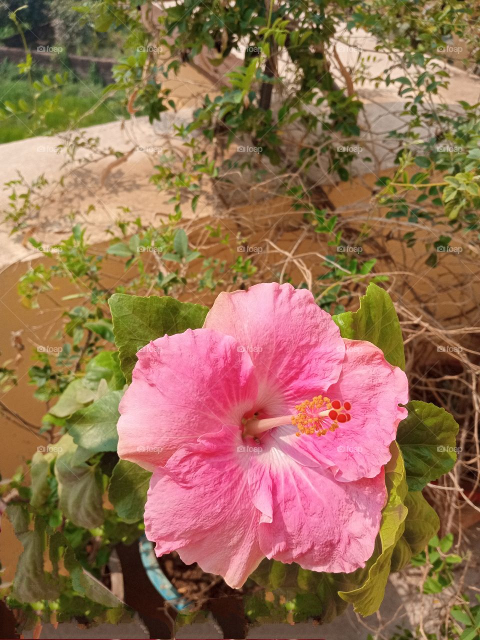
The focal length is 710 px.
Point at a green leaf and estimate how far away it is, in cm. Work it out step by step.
Position in the image: (387, 541)
Opposite edges: (363, 615), (396, 443)
Size in the image = √((396 − 363)² + (615 − 443)²) = 175 px
Actual size ≈ 9.0 cm
Depth = focal length × actual size / size in the image = 710 × 9.0 / 175 = 36.5 cm
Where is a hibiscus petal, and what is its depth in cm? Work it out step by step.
Position in the image: (207, 508)
Opposite edges: (197, 443), (228, 584)
Size in the image = √((228 − 197)² + (584 − 443)²) = 144 px
Actual size ≈ 7.4 cm
Depth = focal length × actual size / size in the image = 710 × 7.4 / 144 = 36.5 cm
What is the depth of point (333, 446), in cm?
37.9
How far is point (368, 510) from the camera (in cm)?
36.7
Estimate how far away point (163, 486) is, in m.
0.362
